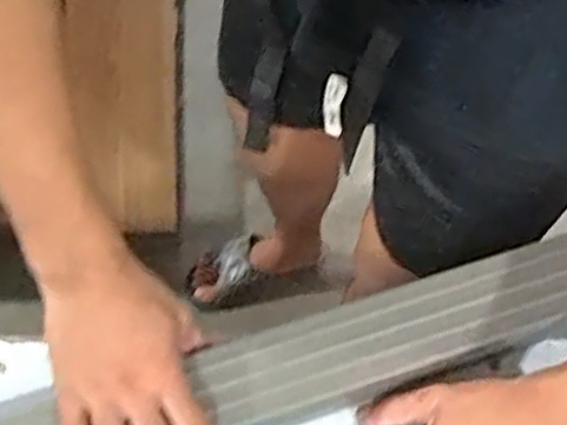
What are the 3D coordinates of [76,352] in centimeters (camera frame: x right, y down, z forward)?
(-14.0, 9.5, 48.3)

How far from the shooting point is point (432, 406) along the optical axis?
19.96 inches

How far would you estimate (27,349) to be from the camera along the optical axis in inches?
22.05

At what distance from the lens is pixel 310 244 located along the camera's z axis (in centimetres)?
137.8

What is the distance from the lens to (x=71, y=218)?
0.451 metres

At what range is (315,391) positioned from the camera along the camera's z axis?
51.5 centimetres

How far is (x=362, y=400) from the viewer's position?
554 mm

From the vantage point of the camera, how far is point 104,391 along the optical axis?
0.472m

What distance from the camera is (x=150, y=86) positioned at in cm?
164.1

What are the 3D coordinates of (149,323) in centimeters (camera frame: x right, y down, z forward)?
(-8.9, 7.4, 48.0)

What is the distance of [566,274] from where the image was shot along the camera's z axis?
569 millimetres
